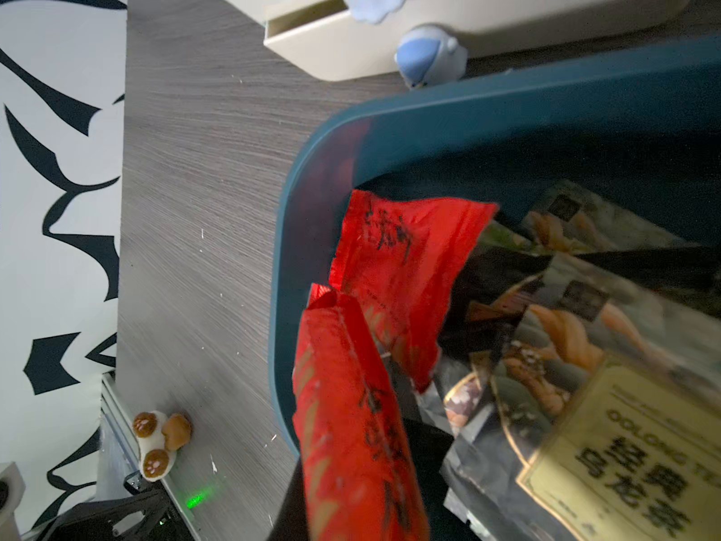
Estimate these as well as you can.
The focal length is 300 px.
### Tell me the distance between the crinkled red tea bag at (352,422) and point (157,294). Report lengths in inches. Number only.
17.2

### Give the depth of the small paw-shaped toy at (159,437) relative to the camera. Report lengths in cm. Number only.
36.7

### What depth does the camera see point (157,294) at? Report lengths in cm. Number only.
40.3

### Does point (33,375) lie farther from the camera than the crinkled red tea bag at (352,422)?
yes

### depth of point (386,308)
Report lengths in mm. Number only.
125

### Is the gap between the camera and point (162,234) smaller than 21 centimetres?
no

